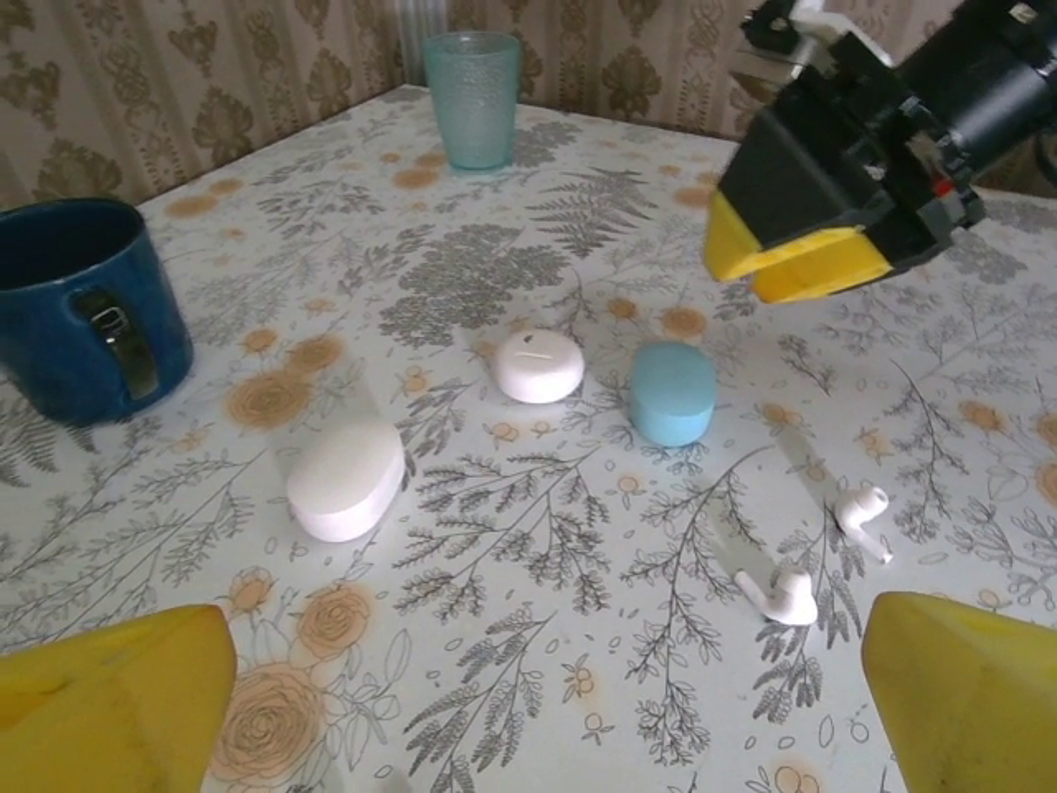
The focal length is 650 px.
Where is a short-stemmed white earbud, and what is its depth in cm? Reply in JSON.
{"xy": [790, 603], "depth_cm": 23.9}
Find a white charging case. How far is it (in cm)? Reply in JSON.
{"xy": [342, 483], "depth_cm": 26.7}
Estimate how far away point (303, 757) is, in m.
0.212
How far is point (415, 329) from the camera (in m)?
0.390
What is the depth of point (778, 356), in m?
0.369
